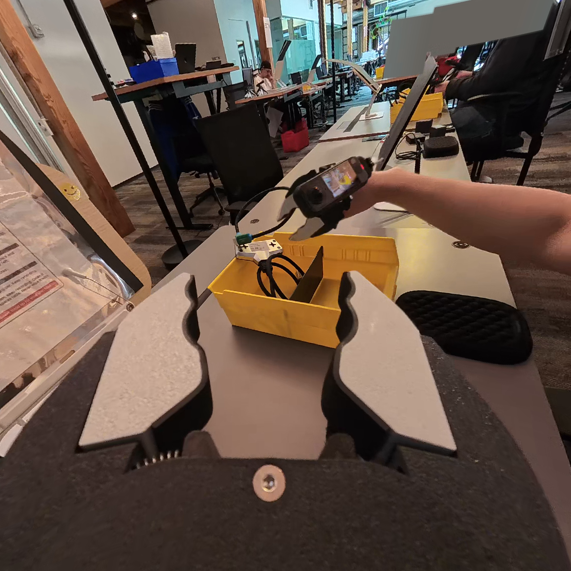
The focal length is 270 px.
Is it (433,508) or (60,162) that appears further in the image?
(60,162)

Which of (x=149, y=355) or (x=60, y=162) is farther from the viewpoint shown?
(x=60, y=162)

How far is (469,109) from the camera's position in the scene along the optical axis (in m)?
1.730

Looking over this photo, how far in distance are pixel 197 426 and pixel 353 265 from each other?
1.735 ft

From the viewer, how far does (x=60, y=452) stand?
5.4cm

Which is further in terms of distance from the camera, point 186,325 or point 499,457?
point 186,325

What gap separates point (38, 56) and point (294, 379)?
10.485 feet

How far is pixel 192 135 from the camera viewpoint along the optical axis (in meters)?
2.788

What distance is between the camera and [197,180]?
418.2 cm

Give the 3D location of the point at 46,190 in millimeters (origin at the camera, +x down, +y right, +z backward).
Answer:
(-126, -319, -350)

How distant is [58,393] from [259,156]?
1685 millimetres

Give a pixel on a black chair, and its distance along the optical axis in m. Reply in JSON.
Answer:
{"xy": [239, 152], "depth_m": 1.470}

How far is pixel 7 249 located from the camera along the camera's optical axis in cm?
30.6

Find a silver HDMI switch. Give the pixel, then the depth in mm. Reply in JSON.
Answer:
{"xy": [259, 247], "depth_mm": 550}

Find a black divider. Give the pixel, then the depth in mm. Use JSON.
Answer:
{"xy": [310, 275], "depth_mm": 530}

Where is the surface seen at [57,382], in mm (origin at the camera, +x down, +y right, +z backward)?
(116, -275, -312)

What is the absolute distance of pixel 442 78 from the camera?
6.015 feet

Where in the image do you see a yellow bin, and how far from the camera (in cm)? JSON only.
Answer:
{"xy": [285, 318], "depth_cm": 44.0}

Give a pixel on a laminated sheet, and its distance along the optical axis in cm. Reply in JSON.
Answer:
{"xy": [0, 265], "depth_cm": 29.8}

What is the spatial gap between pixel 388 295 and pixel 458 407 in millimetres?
424

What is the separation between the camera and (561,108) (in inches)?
135.06

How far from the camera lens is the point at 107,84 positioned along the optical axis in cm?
153.0
